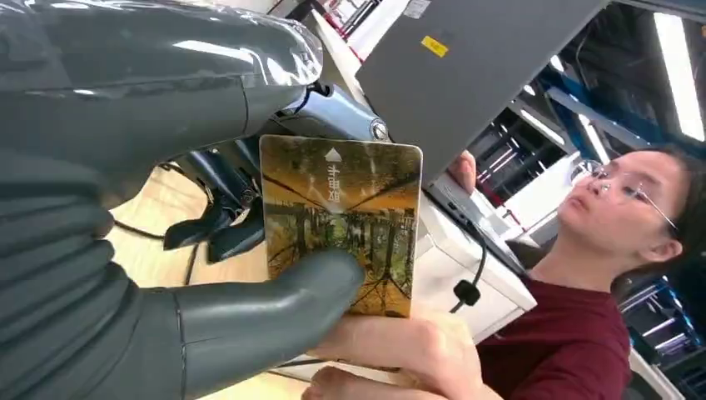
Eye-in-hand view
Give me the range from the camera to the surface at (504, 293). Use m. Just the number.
0.407
